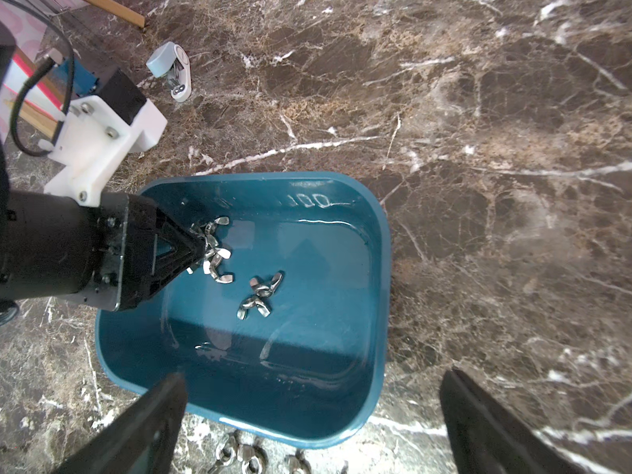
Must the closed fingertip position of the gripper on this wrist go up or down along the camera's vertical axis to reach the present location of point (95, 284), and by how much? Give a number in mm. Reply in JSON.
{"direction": "up", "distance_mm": 23}

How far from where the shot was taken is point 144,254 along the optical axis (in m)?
0.167

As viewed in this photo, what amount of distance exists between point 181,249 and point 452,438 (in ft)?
0.673

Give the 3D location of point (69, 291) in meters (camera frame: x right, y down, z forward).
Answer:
(-0.150, 0.031, 0.156)

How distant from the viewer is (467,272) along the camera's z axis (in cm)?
21.0

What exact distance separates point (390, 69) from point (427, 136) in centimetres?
8.1

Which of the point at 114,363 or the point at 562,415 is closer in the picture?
the point at 562,415

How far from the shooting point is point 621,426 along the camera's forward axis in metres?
0.169

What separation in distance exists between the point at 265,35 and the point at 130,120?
220 mm

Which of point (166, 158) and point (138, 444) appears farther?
point (166, 158)

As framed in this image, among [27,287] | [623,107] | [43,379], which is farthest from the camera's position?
[43,379]

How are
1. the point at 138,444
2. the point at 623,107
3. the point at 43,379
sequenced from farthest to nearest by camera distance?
the point at 43,379 → the point at 623,107 → the point at 138,444

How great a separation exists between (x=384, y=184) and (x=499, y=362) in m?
0.154

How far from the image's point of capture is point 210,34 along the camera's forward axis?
0.362 metres

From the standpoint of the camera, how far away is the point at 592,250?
19.1cm

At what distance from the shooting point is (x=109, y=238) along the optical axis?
0.519 feet

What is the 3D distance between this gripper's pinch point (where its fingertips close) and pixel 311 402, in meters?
0.130

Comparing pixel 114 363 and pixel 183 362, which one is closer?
pixel 114 363

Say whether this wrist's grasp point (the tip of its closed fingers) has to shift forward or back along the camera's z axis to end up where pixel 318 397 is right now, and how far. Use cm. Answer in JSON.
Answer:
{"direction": "forward", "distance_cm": 11.8}

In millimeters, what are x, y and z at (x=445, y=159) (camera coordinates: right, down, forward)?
(111, -62, 233)

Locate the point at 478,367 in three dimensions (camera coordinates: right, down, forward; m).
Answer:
(0.117, 0.088, 0.195)

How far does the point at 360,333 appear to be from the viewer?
220 mm

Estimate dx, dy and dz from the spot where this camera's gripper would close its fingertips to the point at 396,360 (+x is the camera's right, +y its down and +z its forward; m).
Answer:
(0.066, 0.040, 0.116)

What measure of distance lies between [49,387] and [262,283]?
0.313 m

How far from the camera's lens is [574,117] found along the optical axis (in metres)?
0.211

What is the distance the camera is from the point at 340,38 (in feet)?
0.964

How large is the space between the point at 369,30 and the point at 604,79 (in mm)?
203
